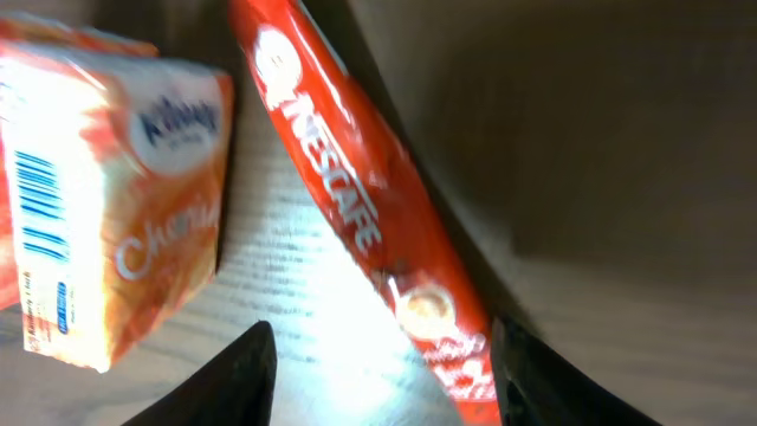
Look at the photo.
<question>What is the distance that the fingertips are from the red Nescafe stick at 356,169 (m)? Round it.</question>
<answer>0.05 meters, roughly.</answer>
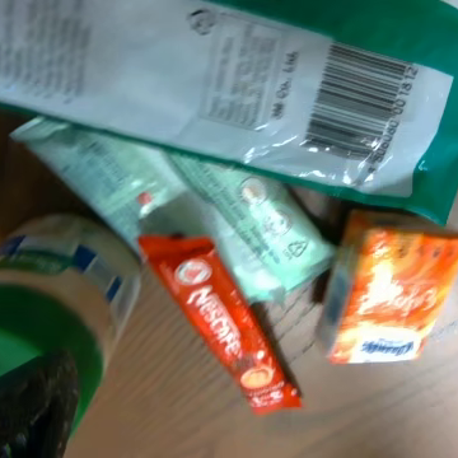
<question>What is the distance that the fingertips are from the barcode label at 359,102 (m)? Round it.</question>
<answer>0.10 meters, roughly.</answer>
